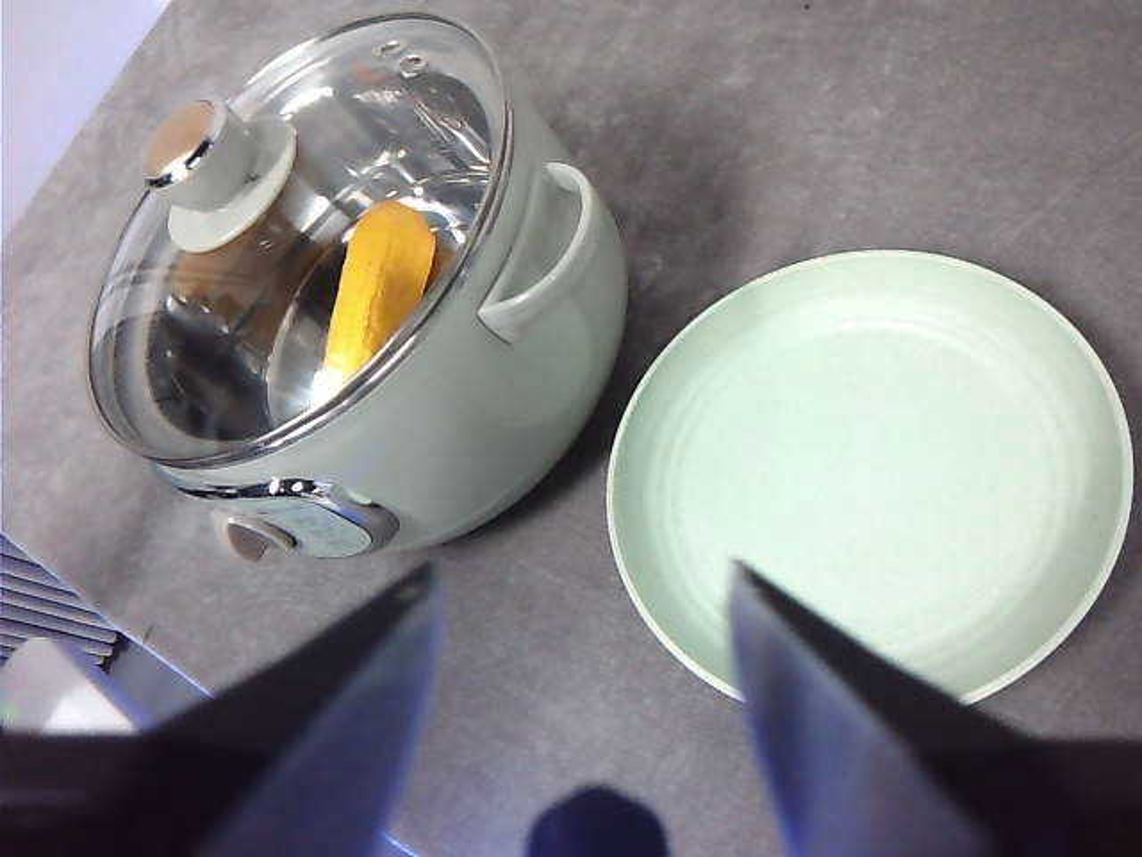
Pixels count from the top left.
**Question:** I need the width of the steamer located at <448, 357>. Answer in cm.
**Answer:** about 22.0 cm

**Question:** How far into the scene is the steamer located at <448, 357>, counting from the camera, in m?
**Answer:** about 0.316 m

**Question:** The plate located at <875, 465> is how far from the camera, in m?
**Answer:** about 0.339 m

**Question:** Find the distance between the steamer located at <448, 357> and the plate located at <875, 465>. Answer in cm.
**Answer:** about 18.2 cm

